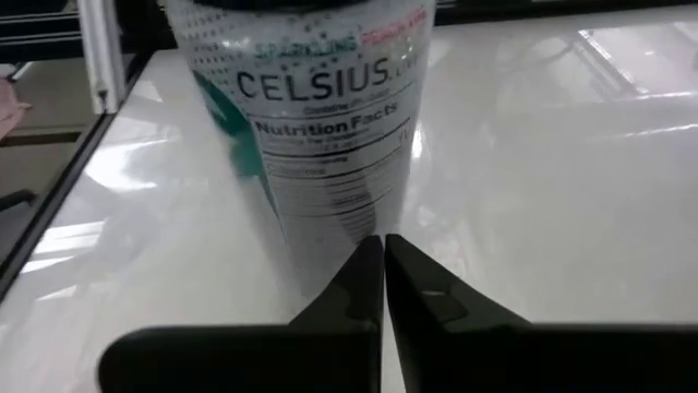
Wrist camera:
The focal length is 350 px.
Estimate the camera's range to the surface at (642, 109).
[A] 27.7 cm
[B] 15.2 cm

[A]

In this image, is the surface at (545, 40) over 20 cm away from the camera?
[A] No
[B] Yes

[B]

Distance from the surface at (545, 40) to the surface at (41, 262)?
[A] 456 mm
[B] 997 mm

[A]

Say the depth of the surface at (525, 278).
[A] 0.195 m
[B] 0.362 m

[A]

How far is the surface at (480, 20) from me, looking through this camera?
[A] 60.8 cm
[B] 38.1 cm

[B]

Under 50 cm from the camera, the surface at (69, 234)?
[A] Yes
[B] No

[A]

